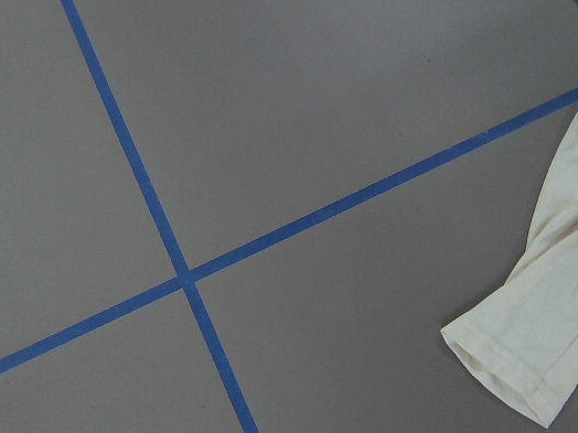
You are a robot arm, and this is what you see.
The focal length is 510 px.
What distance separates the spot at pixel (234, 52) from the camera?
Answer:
Somewhere near 43 centimeters.
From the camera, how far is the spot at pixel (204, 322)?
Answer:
Roughly 39 centimeters from the viewpoint.
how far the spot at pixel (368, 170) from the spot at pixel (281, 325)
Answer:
About 14 centimeters, straight-line.
